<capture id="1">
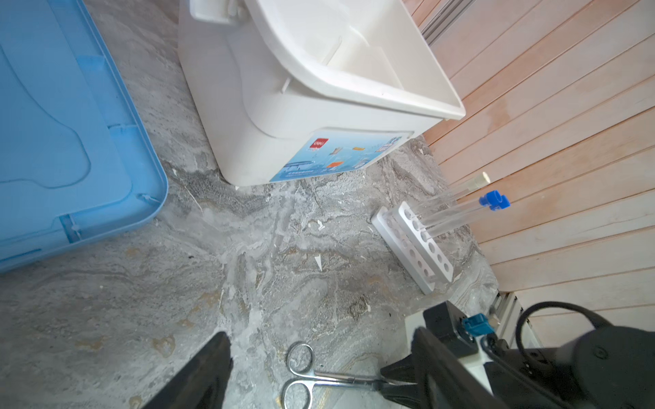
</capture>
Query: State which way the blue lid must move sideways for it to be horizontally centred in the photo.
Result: Right
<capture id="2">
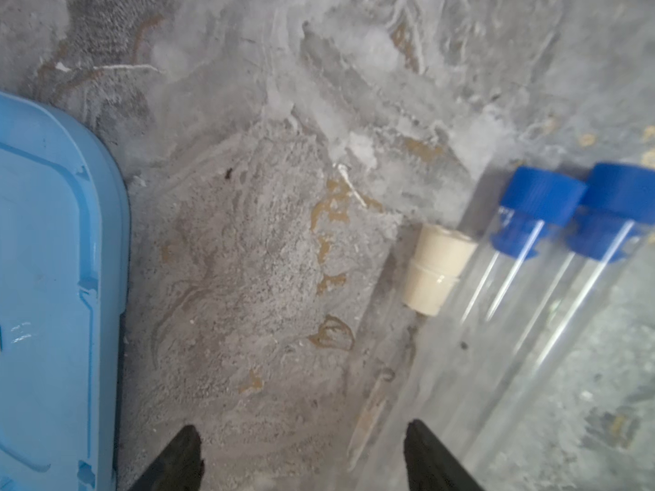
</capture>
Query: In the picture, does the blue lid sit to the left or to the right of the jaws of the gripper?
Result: Right
